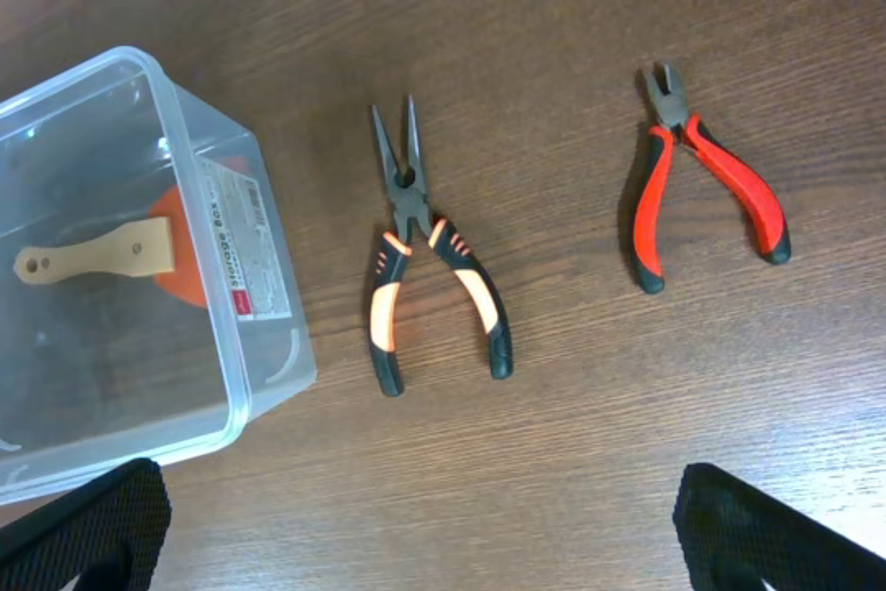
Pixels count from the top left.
Operator: whats the distance gripper tips -> the container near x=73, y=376
Robot: 37.0 centimeters.
Operator: How far ahead of your fingertips is the red-handled pliers near x=681, y=122, counting only the way the gripper faces?
Robot: 20.1 centimeters.
Operator: left/right + up/down from the tool axis to the red-handled pliers near x=681, y=122
Robot: 12.7 centimeters to the right / 4.0 centimeters up.
